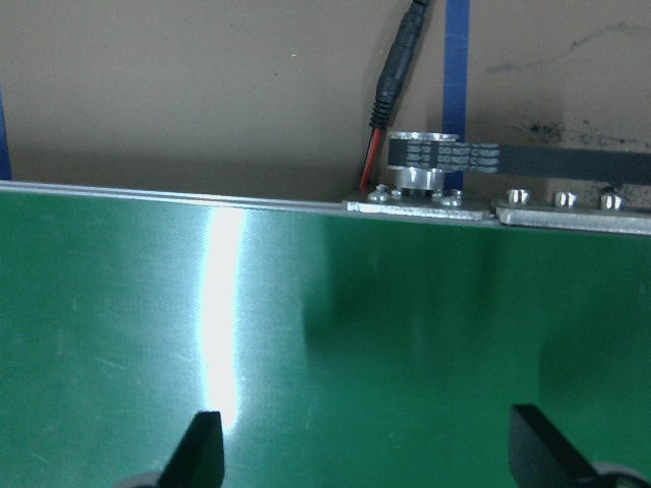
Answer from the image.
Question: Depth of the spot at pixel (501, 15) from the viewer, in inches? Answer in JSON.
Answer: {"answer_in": 7.8}

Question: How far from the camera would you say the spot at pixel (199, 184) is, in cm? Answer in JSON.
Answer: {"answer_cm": 23.9}

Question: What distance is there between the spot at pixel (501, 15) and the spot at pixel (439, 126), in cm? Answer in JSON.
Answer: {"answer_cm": 5.1}

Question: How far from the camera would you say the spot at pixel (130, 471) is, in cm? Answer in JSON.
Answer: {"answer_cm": 19.6}

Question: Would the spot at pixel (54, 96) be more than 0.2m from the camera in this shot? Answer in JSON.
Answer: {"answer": true}

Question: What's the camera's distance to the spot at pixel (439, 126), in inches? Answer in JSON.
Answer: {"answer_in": 8.3}

